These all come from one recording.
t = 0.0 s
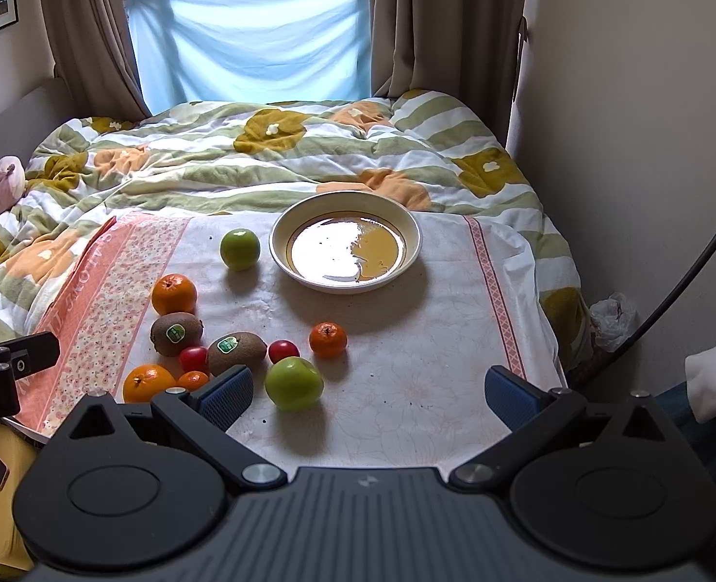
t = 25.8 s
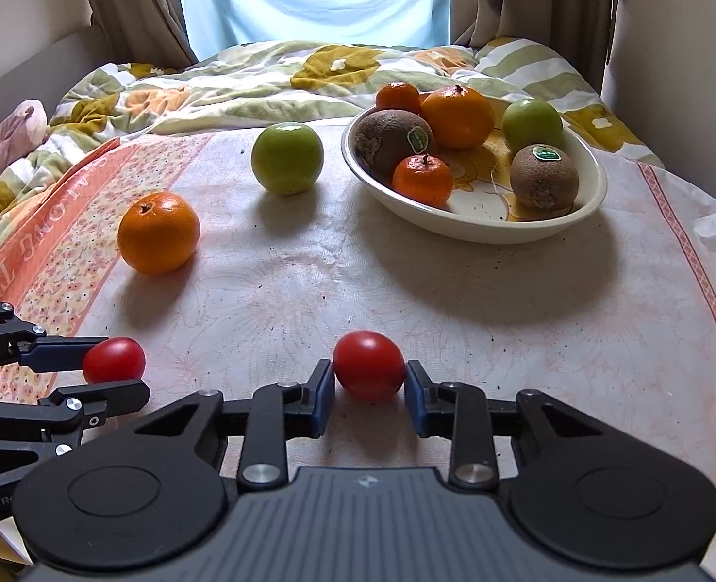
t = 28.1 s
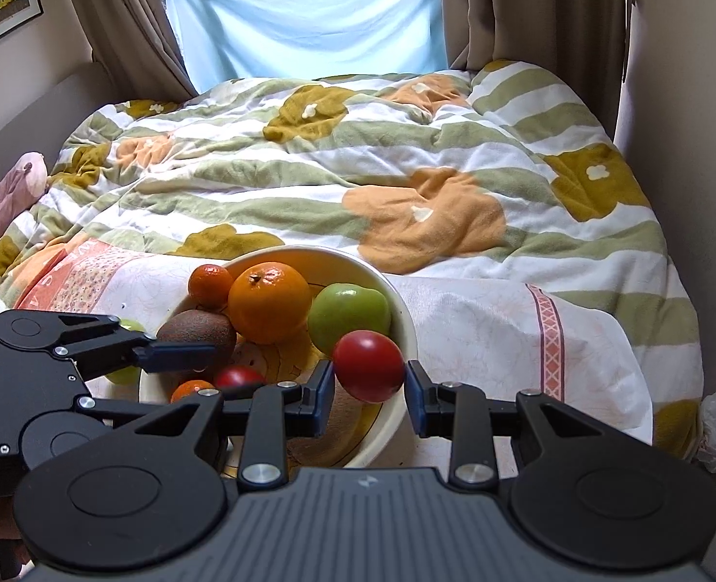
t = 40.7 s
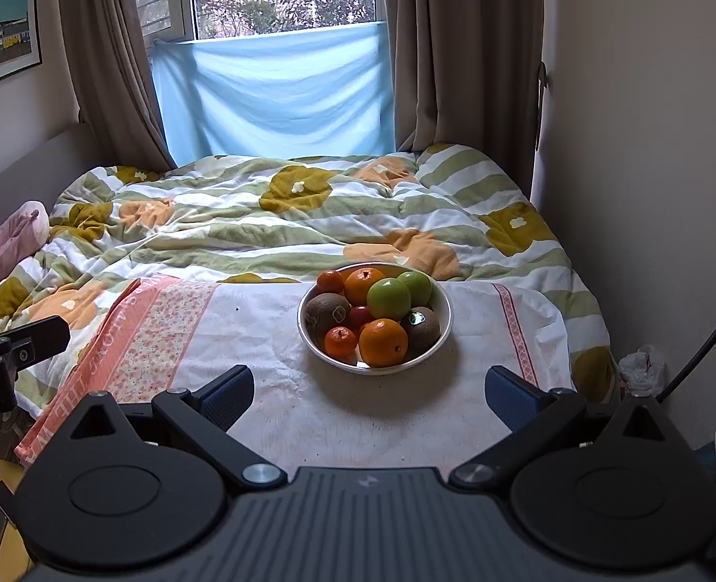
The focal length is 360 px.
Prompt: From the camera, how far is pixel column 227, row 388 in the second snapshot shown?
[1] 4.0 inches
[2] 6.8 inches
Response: [2]

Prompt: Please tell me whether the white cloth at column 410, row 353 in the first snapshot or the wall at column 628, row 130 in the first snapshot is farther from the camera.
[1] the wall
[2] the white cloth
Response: [1]

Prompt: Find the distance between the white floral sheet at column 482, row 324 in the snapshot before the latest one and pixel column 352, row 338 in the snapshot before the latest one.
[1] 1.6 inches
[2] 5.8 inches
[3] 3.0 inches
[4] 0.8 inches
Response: [2]

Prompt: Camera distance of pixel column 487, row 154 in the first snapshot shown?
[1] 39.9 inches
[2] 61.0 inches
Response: [1]

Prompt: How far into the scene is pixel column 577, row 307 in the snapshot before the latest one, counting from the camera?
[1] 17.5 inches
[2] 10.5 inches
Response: [2]

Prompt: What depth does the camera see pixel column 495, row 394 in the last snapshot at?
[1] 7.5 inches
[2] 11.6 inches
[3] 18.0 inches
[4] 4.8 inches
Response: [4]

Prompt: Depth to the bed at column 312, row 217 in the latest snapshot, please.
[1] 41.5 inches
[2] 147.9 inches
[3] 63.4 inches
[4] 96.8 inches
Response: [1]

